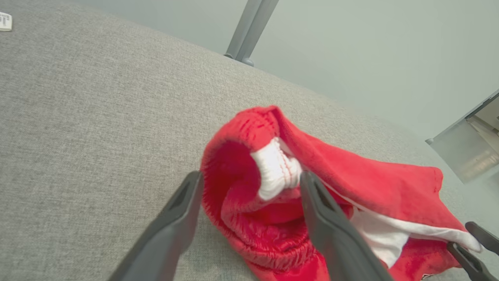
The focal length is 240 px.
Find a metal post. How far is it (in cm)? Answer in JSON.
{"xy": [252, 26], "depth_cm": 60.2}
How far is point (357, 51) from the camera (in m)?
0.677
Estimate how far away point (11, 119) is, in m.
0.135
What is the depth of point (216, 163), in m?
0.116
